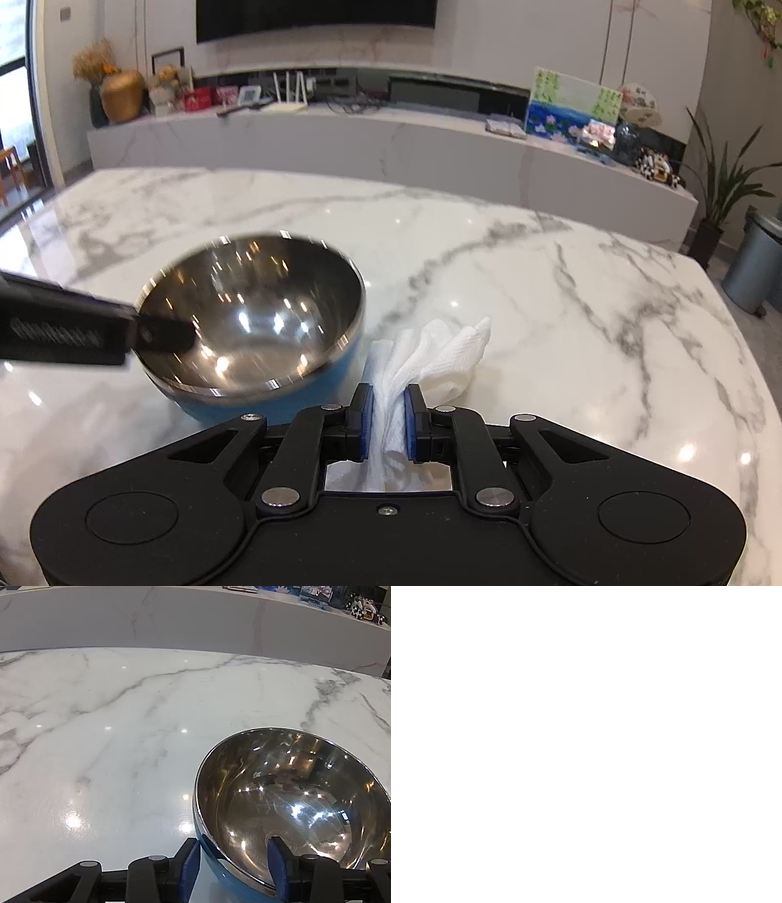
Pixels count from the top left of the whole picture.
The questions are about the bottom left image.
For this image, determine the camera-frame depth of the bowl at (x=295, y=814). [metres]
approx. 0.201 m
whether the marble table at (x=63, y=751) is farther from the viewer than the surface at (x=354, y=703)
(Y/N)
N
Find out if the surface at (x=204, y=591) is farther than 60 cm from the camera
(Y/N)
Y
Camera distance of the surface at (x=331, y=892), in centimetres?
approx. 7.1 cm
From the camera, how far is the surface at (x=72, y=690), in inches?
approx. 14.2 in
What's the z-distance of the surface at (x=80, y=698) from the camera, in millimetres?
approx. 349 mm
